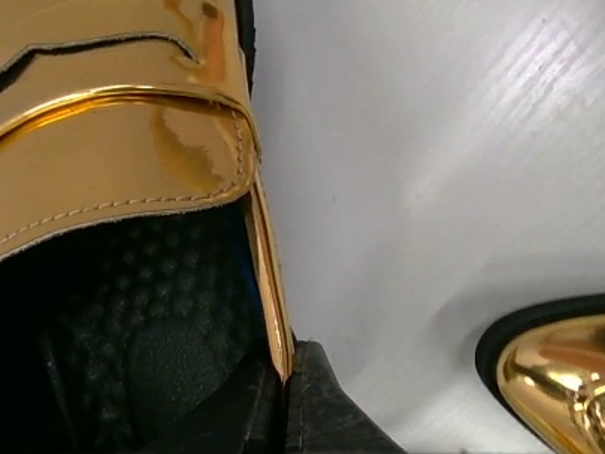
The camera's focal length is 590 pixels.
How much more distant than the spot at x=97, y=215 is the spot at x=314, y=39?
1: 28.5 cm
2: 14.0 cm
2
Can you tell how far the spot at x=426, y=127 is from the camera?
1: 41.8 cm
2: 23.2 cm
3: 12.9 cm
2
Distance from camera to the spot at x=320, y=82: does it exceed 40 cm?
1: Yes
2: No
2
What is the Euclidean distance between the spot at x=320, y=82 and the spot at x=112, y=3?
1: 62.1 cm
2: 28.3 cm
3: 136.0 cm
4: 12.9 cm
4
